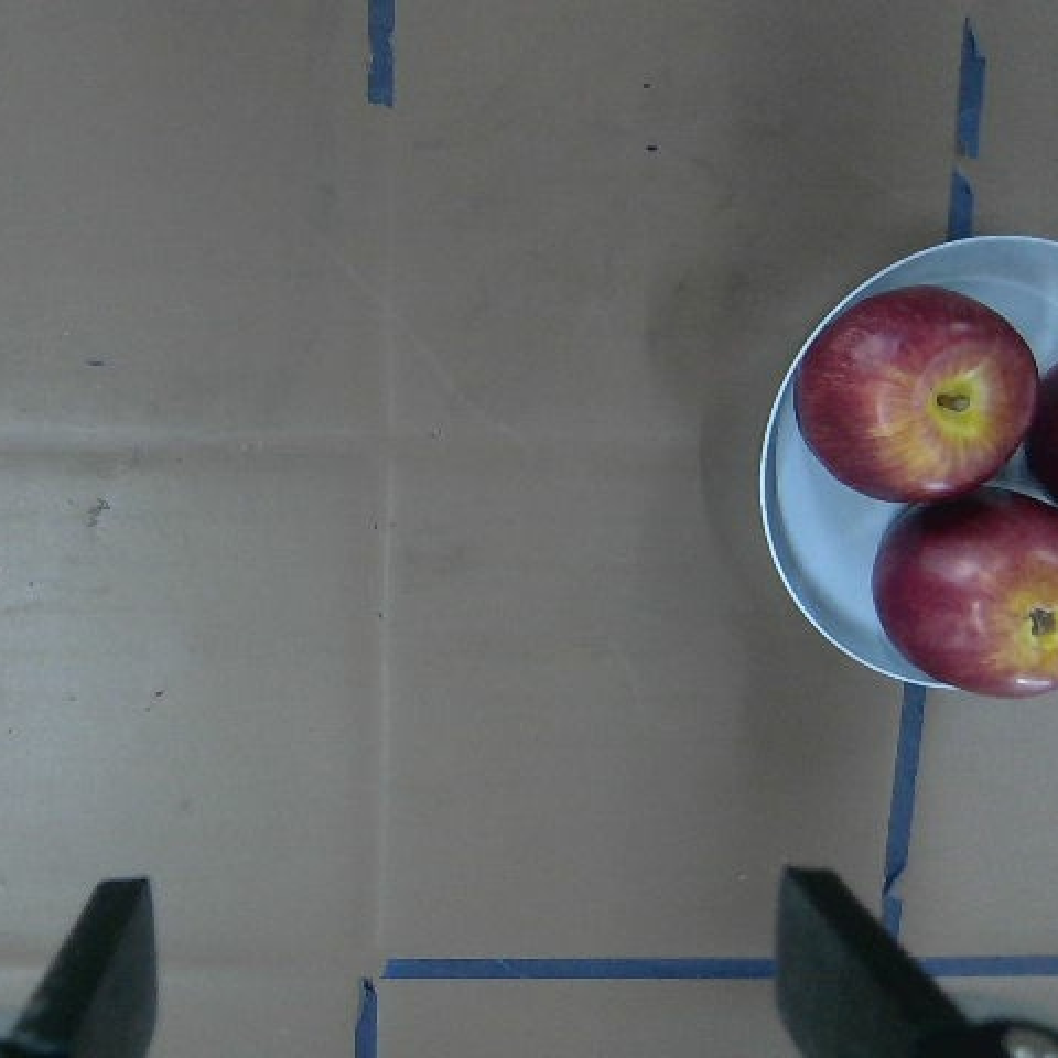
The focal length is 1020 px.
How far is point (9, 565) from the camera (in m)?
0.424
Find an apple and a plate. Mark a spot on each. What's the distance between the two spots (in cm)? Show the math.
Apple: at (915, 386), depth ≈ 35.2 cm
Plate: at (823, 527), depth ≈ 42.1 cm
Difference across the image ≈ 4.9 cm
Depth difference = 42.1 - 35.2 = 6.9 cm
Straight-line distance = √(difference across the image² + depth difference²) = √(4.9² + 6.9²) = 8.5 cm
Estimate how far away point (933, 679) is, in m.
0.417
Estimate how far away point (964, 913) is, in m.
0.458
